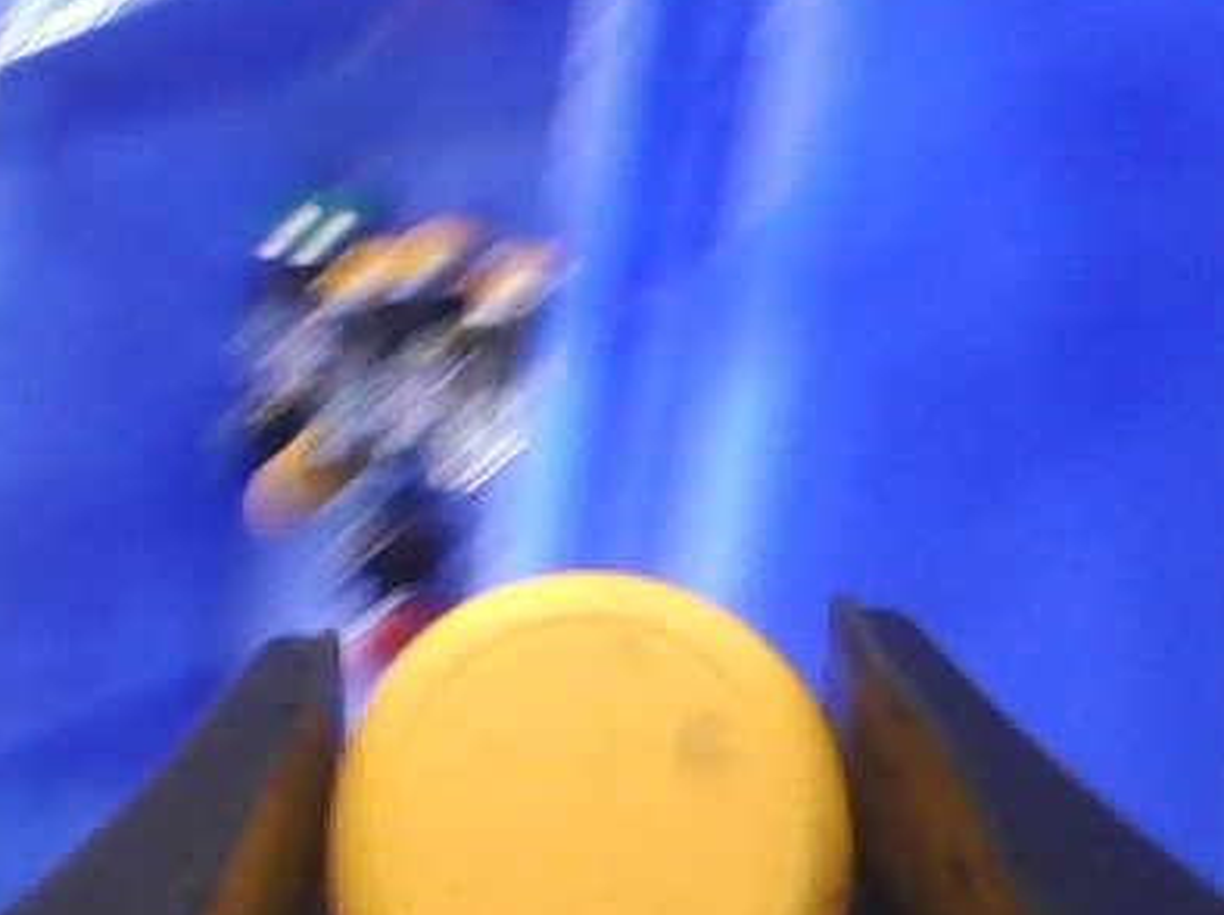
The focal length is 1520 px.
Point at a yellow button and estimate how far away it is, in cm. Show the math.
Location: (590, 823)
Edge pixels: (334, 837), (848, 837)
Span in the image = 848 - 334 = 514 px
Real span ~ 3.2 cm
Depth = focal length * real span / span in the image = 1520 * 3.2 / 514 = 9.5 cm
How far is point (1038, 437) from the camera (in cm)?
26.4
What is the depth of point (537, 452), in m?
0.274
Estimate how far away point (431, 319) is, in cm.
54.5
